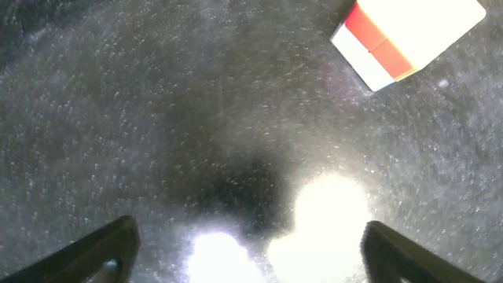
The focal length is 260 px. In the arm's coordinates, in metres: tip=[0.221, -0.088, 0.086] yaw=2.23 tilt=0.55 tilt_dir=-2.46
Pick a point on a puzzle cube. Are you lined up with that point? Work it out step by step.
Puzzle cube: pixel (413, 35)
Spot straight below the gripper: (252, 193)
Gap right in the image ≈ 0.088 m
Gap up in the image ≈ 0.095 m
Image right, in the arm's axes = (cos(yaw), sin(yaw)) = (cos(2.23), sin(2.23)) = (-0.612, 0.790)
Image up, in the arm's axes = (-sin(yaw), cos(yaw)) = (-0.790, -0.612)
Move = gap right × image right + gap up × image up = 0.088 × (-0.612, 0.790) + 0.095 × (-0.790, -0.612) = (-0.129, 0.011) m
New position = tip + move = (0.221, -0.088) + (-0.129, 0.011) = (0.092, -0.077) m
Length of the move = √((-0.129)² + 0.011²) = 0.129 m
Lined up (within 0.02 m)? 0.129 ≥ 0.02, so no
